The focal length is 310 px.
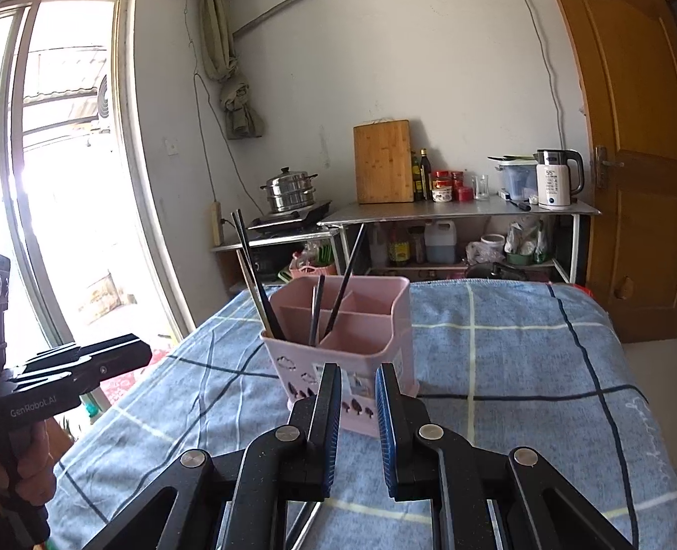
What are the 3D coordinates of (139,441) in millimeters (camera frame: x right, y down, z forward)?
(-278, 219, 312)

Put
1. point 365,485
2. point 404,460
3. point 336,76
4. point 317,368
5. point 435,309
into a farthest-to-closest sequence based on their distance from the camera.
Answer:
1. point 336,76
2. point 435,309
3. point 317,368
4. point 365,485
5. point 404,460

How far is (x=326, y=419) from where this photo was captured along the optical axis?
0.082 m

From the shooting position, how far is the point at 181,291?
1.379 m

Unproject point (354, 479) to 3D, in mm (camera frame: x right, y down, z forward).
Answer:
(12, 187, 238)

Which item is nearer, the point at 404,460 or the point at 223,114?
the point at 404,460

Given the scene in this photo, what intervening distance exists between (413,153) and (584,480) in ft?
5.051

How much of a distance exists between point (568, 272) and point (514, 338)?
3.456ft

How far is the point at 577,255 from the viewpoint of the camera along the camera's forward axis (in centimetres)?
95.9

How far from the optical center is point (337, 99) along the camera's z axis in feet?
4.940

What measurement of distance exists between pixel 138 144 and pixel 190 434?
1.371 metres

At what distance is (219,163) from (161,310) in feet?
2.808

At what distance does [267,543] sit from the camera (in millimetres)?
40

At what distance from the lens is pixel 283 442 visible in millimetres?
70

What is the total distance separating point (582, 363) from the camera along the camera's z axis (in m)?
0.284

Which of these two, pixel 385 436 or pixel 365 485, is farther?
pixel 365 485

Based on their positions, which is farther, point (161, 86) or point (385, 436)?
point (161, 86)

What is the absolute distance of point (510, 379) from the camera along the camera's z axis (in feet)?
0.999

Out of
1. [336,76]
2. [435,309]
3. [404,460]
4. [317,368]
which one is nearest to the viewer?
[404,460]

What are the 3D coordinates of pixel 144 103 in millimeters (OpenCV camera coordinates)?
(-926, -825, 1082)

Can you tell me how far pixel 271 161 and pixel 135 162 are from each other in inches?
32.85

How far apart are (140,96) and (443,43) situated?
1.500 m

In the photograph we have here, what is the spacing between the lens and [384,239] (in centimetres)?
156.7
